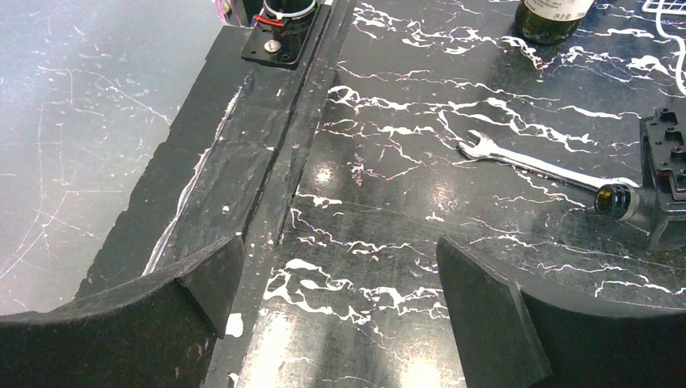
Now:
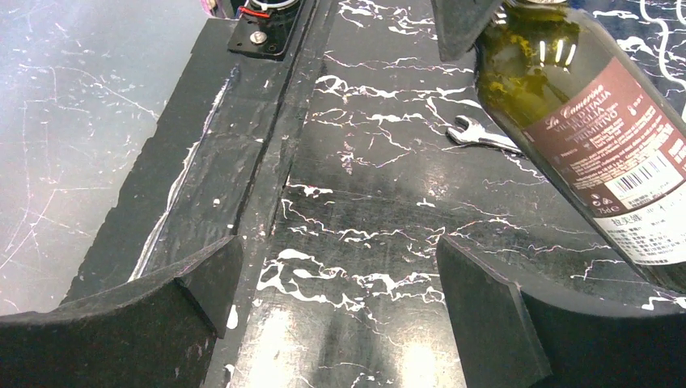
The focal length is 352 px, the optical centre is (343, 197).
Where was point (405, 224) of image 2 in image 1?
[414, 238]
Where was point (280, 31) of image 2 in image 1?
[294, 41]
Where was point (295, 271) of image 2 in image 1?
[302, 281]
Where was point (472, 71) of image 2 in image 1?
[484, 86]
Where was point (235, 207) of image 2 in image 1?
[244, 214]
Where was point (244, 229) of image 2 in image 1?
[252, 237]
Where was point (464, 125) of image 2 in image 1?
[475, 140]
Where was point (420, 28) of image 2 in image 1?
[433, 41]
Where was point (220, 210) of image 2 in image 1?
[229, 217]
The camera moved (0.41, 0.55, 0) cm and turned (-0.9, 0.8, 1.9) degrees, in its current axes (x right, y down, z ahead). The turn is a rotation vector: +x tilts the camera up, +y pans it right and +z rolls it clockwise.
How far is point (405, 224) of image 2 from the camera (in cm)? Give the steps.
Same point in image 1: (414, 238)
Lens distortion: small
Without the rotation = (414, 238) rotated by (0.9, -0.8, -1.9) degrees = (410, 230)
Disparity in y = 230 - 224 = 6 px, too small to triangulate
Depth ≈ 31.4 cm
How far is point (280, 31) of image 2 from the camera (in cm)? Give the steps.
Same point in image 1: (294, 41)
Lens distortion: small
Without the rotation = (294, 41) rotated by (0.9, -0.8, -1.9) degrees = (283, 36)
Disparity in y = 36 - 31 = 5 px, too small to triangulate
Depth ≈ 42.6 cm
